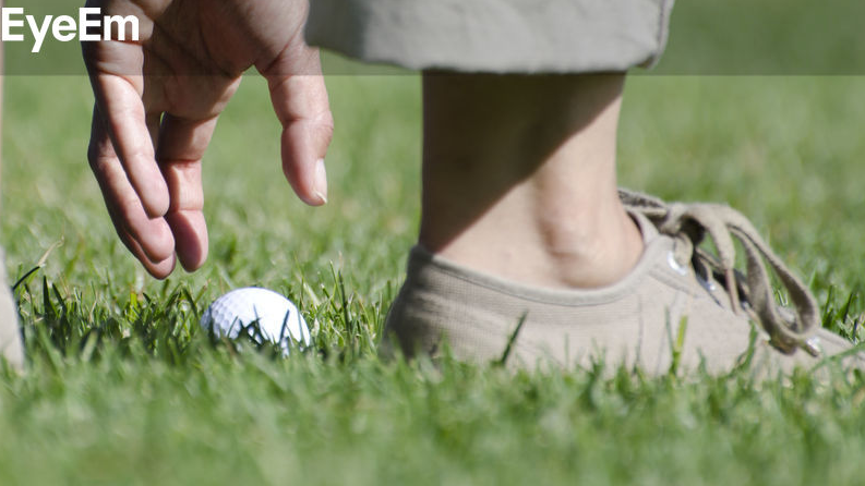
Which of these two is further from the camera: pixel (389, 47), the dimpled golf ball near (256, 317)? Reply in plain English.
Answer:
That's the dimpled golf ball near (256, 317).
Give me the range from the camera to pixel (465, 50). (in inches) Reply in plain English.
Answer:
Around 29.4 inches.
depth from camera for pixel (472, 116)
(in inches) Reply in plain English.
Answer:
Pixel (472, 116) sits about 31.1 inches away.
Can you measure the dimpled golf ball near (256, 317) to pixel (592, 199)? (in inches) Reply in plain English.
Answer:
~6.4 inches
